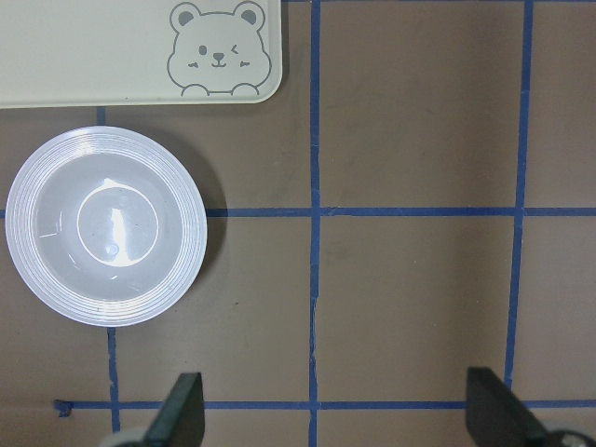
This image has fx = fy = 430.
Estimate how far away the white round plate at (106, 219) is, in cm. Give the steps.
Real size ≈ 21.8 cm
Opposite edges: (6, 226), (206, 226)
Apparent size = 206 - 6 = 200 px
Distance from the camera = focal length · real size / apparent size = 430 · 21.8 / 200 = 46.9 cm
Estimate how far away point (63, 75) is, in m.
0.478
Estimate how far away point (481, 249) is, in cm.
50.5
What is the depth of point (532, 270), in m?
0.508
